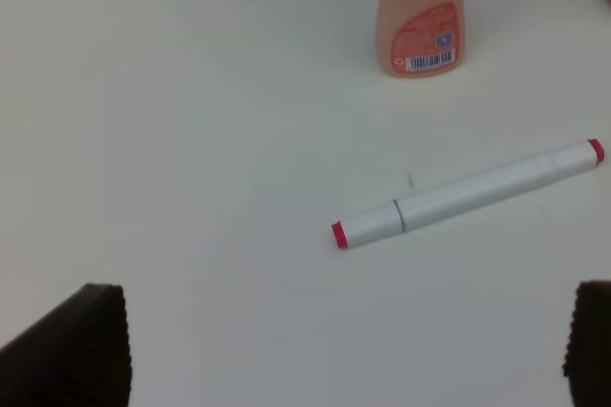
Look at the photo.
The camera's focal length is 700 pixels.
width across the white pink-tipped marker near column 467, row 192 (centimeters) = 1.7
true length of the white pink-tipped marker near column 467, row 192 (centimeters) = 15.7
